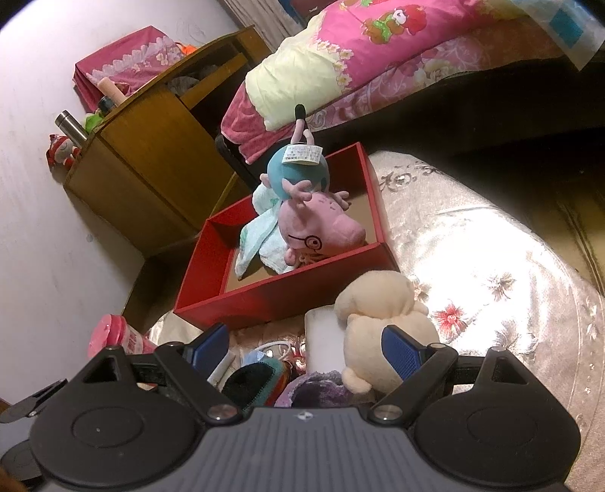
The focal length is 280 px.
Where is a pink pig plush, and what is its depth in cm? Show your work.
Location: (316, 229)
Edges: (282, 236), (350, 217)
Span in the image = sqrt((350 - 282)**2 + (236 - 217)**2) = 71 px
Physical span ~ 8.2 cm
Distance = focal length * physical span / span in the image = 280 * 8.2 / 71 = 32.3 cm
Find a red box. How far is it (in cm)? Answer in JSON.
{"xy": [213, 267], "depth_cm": 43.7}
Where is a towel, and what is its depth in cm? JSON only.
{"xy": [259, 236], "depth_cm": 39.9}
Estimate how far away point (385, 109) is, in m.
0.420
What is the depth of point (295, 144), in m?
0.313
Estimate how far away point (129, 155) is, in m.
0.683
